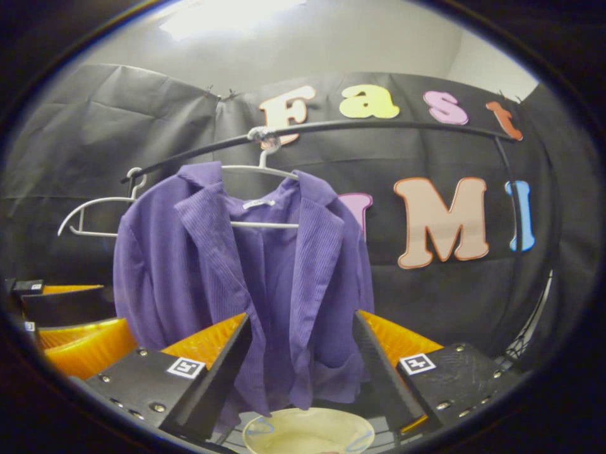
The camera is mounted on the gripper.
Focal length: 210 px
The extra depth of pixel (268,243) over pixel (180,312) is 11.6 cm.
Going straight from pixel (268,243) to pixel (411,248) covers 44.1 cm.
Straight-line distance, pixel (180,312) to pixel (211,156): 81.5 cm.
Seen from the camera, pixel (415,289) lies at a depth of 52.9 cm.
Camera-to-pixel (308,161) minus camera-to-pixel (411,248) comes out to 13.5 cm.
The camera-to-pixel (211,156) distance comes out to 79.8 cm.
